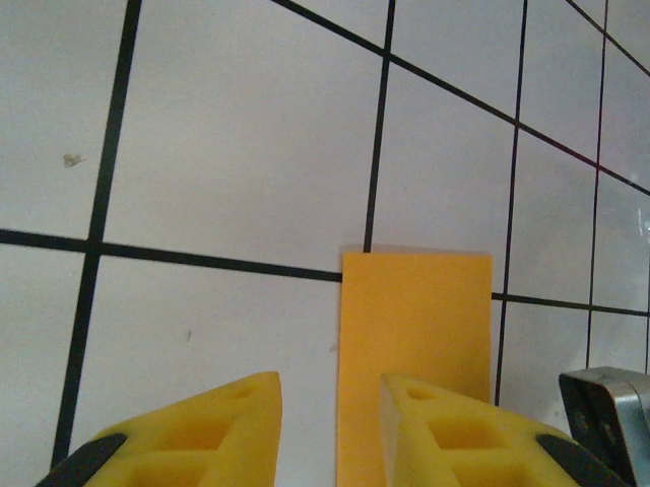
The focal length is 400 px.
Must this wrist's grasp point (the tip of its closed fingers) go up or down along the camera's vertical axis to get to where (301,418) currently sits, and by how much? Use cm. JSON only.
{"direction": "down", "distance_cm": 3.1}

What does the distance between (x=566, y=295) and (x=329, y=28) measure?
0.217m

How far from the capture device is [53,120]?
11.1cm

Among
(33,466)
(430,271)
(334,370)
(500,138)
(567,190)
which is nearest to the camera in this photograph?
(33,466)

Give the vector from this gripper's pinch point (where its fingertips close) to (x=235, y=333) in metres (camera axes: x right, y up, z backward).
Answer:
(-0.032, 0.004, -0.044)

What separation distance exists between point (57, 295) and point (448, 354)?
0.538 feet

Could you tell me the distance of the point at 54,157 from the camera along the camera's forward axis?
111 millimetres

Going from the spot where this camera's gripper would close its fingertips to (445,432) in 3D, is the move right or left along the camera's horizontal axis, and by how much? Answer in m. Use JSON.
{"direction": "right", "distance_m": 0.021}

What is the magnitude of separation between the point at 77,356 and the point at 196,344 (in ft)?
0.110

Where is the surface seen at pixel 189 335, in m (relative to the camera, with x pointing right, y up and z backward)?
(-0.043, -0.029, -0.130)

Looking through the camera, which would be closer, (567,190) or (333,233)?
(333,233)

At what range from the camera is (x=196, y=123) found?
0.433ft

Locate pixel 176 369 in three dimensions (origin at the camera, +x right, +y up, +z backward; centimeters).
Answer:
(-4.7, -3.9, -12.7)

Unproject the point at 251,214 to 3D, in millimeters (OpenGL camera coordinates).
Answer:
(-25, 11, -142)

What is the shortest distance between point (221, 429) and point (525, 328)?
21.0 cm

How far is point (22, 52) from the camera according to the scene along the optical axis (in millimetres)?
107

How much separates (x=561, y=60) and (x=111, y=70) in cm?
26.6

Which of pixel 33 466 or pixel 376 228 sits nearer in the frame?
pixel 33 466

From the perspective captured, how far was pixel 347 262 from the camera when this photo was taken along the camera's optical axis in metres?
0.163

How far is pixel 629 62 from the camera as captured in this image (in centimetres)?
31.2

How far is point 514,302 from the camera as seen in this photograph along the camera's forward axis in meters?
0.226

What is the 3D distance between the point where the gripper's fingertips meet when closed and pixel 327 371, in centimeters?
6.6

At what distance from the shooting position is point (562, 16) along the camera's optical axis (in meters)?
0.258

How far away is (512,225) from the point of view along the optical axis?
226 millimetres

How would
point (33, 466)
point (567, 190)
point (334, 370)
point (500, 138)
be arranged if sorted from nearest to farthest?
point (33, 466), point (334, 370), point (500, 138), point (567, 190)

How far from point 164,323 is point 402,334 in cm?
10.2

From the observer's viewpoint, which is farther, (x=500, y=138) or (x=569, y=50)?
(x=569, y=50)
